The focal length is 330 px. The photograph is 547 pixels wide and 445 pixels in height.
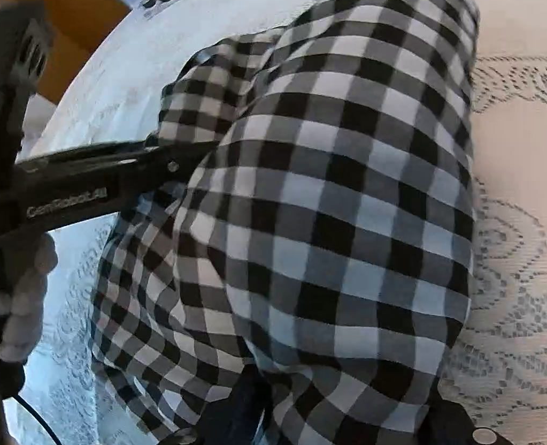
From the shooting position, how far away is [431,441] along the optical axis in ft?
0.22

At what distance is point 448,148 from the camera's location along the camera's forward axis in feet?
0.32

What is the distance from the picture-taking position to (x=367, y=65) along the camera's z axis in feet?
0.33

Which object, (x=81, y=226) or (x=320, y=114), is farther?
(x=81, y=226)

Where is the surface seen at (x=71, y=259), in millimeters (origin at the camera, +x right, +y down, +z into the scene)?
(-201, 25, 281)

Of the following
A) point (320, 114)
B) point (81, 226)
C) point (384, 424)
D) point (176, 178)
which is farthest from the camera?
point (81, 226)

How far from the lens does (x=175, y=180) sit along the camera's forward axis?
5.80 inches

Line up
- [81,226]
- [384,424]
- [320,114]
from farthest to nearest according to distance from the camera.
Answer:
[81,226], [320,114], [384,424]

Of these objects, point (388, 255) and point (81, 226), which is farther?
point (81, 226)

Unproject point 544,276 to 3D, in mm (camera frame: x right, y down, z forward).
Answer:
(102, 16, 94)

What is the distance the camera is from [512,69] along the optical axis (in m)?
0.13

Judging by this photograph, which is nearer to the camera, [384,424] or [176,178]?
[384,424]

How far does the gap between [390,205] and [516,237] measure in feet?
0.21

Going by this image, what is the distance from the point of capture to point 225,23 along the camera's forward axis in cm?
28.2

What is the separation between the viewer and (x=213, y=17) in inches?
12.08

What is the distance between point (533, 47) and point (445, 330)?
0.595 ft

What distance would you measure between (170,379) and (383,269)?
0.326ft

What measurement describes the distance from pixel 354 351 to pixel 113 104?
1.268ft

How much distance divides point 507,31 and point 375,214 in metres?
0.17

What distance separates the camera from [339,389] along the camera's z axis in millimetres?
77

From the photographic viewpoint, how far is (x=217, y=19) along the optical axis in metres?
0.30

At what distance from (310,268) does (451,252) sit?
4.4 cm

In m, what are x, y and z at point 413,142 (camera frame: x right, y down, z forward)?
(0.042, -0.026, 0.094)
